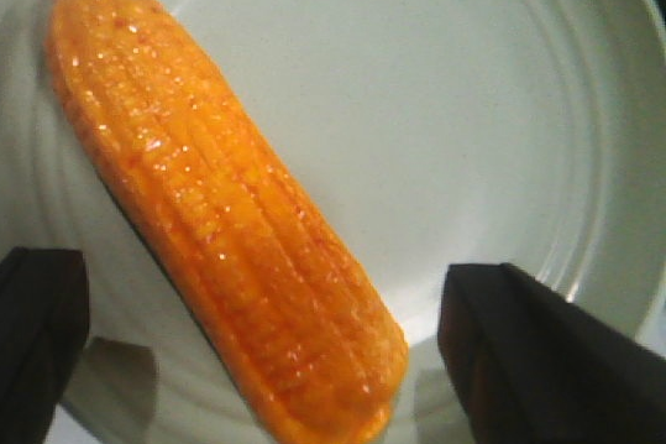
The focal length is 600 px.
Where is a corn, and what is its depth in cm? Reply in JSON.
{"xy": [308, 339], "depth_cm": 13.4}
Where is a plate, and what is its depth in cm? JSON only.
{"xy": [441, 51], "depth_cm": 19.2}
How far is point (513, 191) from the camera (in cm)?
18.9
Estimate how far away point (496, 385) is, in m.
0.084
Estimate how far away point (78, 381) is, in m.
0.144
